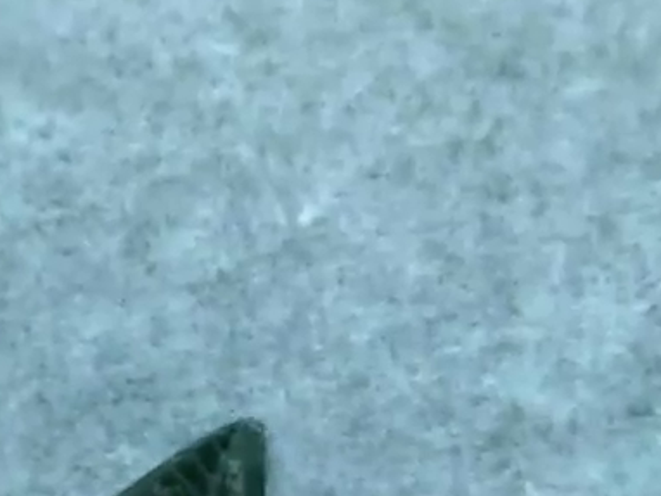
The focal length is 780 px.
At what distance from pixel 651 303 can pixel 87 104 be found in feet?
0.288

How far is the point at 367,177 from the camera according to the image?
0.115 metres

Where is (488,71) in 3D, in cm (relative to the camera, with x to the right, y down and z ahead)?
(2.3, -2.5, 11.4)

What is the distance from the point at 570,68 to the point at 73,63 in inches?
2.79

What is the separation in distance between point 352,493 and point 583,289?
0.155 ft

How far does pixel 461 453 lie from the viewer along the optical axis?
119 mm

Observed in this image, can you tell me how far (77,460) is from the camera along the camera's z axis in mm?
118

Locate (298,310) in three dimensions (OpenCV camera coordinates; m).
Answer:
(-0.005, 0.009, 0.116)

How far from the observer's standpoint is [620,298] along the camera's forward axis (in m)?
0.117

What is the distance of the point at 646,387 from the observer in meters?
0.119

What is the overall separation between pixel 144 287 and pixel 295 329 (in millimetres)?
23

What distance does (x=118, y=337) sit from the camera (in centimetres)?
11.6

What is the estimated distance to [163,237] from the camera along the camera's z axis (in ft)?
0.376

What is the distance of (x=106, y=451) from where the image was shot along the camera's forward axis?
4.65 inches

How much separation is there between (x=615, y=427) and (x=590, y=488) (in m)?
0.010

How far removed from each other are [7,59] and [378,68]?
2.06 inches

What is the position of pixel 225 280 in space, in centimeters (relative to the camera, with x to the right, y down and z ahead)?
(-1.6, 0.5, 11.5)

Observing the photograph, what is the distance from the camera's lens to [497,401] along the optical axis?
0.389 feet
